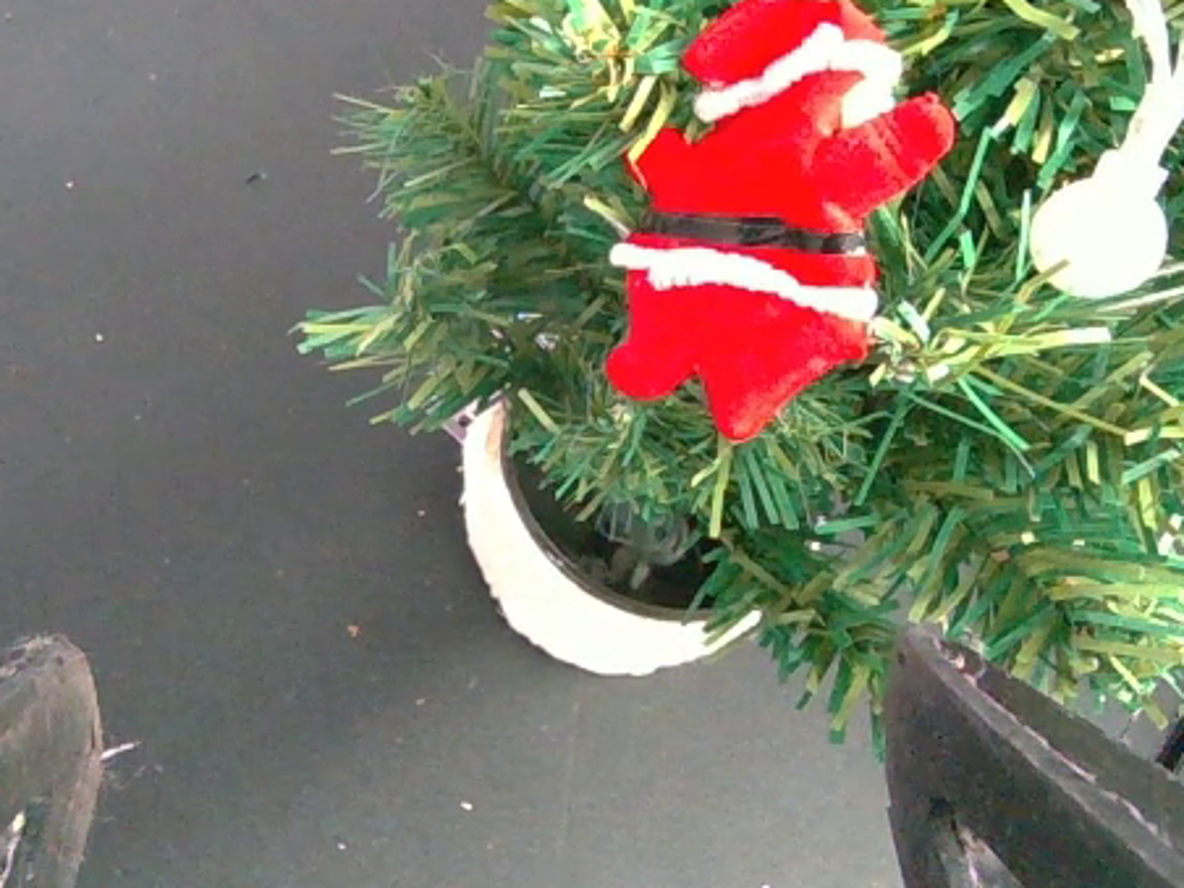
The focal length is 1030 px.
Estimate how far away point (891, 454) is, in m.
0.195
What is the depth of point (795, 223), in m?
0.126
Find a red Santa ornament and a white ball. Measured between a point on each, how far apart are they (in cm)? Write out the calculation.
Red Santa ornament: at (753, 273), depth ≈ 12.8 cm
White ball: at (1101, 229), depth ≈ 12.6 cm
Difference across the image ≈ 4.3 cm
Depth difference = 12.8 - 12.6 = 0.2 cm
Straight-line distance = √(difference across the image² + depth difference²) = √(4.3² + 0.2²) = 4.3 cm
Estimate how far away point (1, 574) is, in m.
0.315
